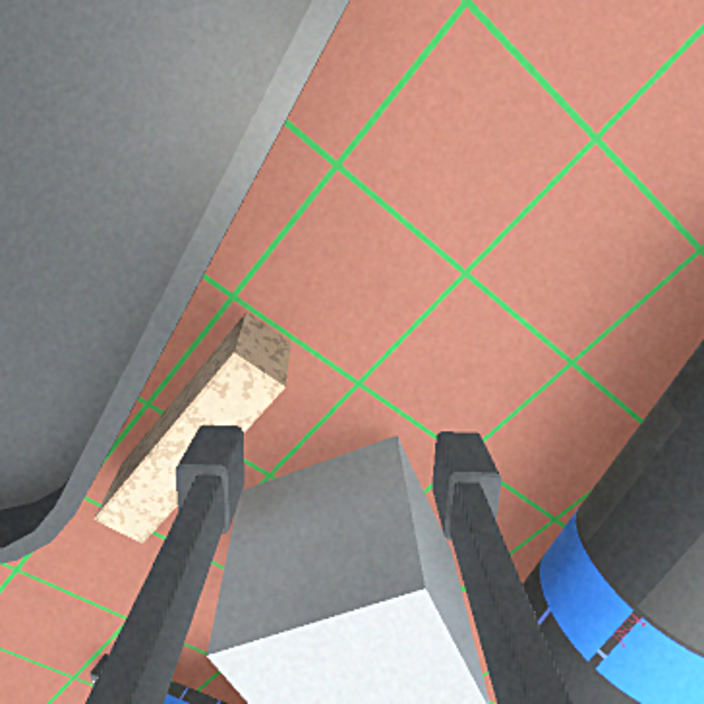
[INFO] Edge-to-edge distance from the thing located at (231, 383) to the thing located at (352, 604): 19 mm
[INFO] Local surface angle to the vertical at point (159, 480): 90°
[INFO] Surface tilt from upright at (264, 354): 0°
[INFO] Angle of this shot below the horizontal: 61°
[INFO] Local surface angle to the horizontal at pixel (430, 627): 1°
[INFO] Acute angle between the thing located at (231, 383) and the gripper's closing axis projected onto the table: 52°
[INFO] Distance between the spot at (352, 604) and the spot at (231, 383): 54 mm
